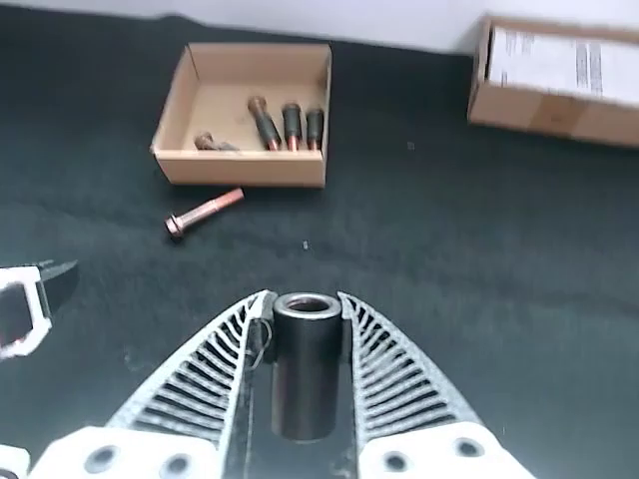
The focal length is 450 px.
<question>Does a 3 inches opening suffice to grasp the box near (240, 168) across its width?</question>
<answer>No</answer>
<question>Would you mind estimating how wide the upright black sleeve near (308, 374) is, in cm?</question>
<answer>1.8</answer>
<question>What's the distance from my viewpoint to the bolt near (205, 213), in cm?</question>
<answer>42.1</answer>
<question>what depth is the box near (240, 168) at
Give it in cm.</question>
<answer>42.4</answer>
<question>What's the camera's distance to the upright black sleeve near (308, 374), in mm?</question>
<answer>125</answer>
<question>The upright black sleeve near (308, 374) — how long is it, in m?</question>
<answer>0.041</answer>
